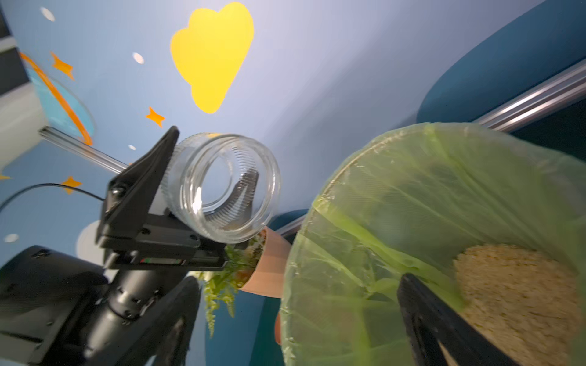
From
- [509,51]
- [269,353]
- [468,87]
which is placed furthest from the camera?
[269,353]

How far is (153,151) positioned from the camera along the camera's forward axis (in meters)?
0.166

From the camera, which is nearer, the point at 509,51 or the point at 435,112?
the point at 509,51

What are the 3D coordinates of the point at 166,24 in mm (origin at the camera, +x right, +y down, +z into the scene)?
(-240, -258, 387)

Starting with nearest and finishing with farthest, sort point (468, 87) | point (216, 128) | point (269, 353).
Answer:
1. point (468, 87)
2. point (216, 128)
3. point (269, 353)

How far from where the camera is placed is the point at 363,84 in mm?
398

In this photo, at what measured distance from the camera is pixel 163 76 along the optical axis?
46.2 cm

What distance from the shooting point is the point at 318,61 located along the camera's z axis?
38.5 cm

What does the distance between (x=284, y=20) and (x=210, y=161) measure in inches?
11.87

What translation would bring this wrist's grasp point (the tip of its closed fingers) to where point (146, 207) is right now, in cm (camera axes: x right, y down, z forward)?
(-11.8, -2.3, 6.8)

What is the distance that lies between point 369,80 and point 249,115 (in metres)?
0.274

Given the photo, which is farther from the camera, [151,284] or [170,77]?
[170,77]

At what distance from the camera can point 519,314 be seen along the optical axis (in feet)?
0.845

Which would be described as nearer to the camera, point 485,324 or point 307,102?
point 485,324

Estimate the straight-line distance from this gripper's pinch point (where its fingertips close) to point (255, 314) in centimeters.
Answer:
88.6

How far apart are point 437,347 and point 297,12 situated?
407 millimetres

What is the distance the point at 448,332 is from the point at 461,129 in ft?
0.524

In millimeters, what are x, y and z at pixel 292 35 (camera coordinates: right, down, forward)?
(-2, -224, 364)

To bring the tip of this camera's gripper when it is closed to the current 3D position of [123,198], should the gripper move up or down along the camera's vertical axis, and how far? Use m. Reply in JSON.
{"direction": "up", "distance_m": 0.031}

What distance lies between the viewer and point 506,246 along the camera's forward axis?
290mm

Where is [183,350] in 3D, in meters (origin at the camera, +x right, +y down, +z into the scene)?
(-0.046, 0.070, 0.086)

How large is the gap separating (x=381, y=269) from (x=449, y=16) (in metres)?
0.363

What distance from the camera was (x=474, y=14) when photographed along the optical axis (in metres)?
0.291

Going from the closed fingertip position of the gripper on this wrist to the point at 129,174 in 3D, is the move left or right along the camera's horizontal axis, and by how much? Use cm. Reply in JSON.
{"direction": "left", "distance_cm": 13.6}

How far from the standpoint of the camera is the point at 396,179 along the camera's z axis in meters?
0.274

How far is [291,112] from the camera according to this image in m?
0.469

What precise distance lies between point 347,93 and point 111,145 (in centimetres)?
75.1
